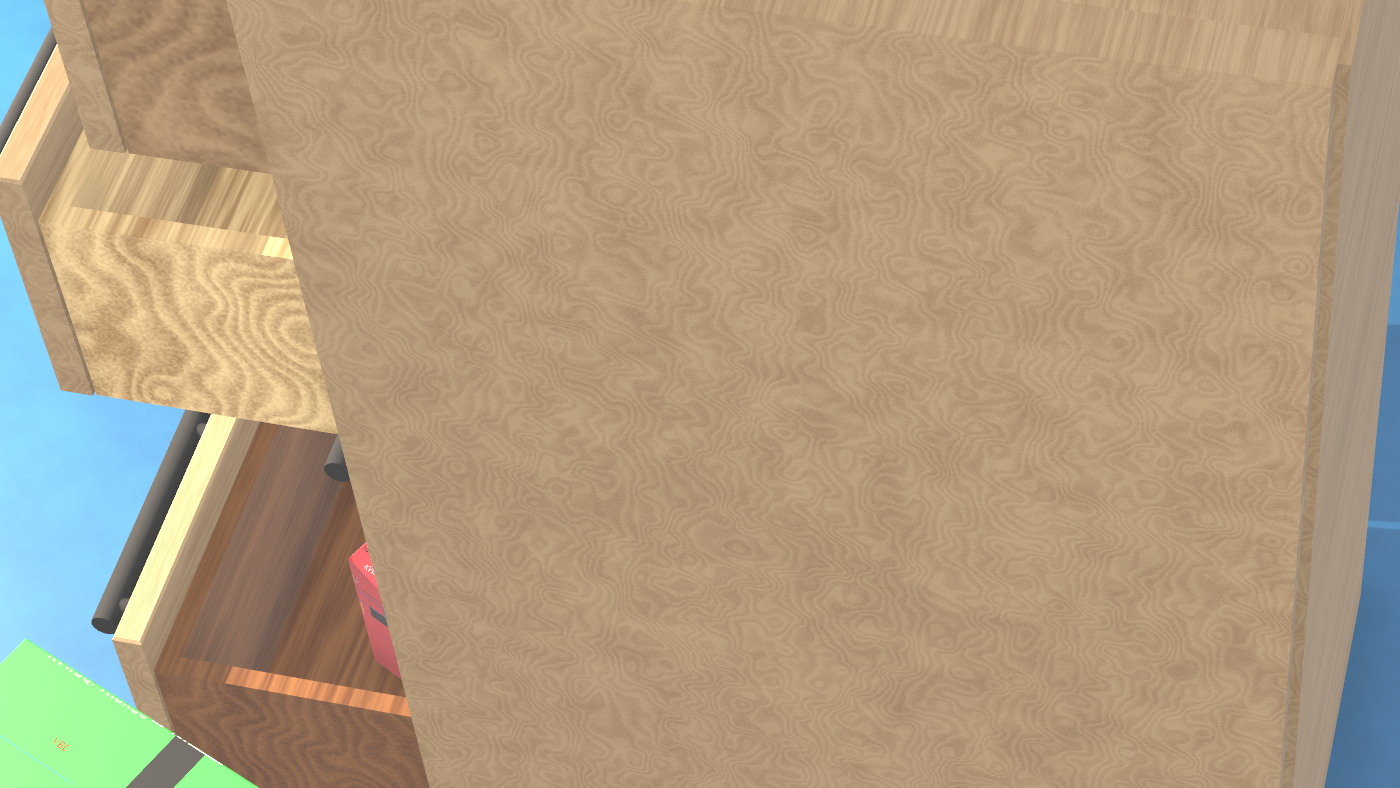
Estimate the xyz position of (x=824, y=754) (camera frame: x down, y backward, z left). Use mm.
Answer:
(124, -1250, -43)

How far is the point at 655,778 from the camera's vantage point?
1.292 m

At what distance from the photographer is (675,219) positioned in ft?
3.435

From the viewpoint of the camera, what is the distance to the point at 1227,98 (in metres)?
0.949

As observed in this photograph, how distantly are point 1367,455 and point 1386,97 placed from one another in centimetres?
26.8

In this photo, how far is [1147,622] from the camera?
1.140m

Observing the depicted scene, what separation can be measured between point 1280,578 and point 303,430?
0.510 m

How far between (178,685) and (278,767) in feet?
0.186

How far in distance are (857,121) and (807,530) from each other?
19.5 cm

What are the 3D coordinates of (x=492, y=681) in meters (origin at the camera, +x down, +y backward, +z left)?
(0.100, -1.270, 0.072)

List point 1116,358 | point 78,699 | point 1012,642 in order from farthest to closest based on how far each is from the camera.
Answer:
1. point 78,699
2. point 1012,642
3. point 1116,358

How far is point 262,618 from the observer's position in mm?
1471

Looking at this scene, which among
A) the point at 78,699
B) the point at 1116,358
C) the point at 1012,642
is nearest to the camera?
the point at 1116,358

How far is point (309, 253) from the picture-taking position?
1105 mm

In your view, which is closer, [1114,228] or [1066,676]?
[1114,228]

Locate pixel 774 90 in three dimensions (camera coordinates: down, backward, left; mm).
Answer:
(-83, -993, -20)

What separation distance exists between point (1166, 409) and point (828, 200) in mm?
120

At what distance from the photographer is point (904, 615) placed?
1.172 m

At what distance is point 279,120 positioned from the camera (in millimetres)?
1059

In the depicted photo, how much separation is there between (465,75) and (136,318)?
0.755 feet

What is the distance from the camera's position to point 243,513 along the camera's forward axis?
1.430 metres

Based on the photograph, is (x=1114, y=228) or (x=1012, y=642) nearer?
(x=1114, y=228)

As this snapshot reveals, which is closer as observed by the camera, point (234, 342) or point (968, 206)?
point (968, 206)
